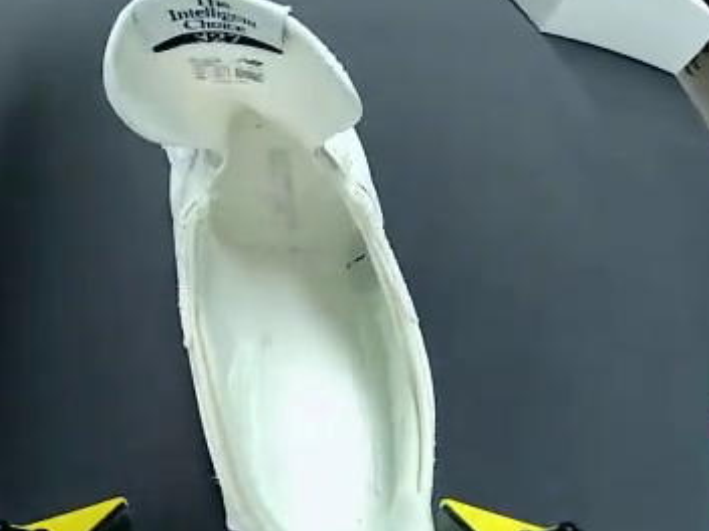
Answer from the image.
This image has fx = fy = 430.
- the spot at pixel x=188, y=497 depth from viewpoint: 7 inches.
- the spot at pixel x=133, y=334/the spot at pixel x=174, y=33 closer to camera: The spot at pixel x=174, y=33.
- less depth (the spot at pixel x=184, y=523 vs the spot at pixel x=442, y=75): The spot at pixel x=184, y=523.
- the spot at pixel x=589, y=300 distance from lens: 10 inches.
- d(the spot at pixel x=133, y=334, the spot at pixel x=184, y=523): 4 inches.
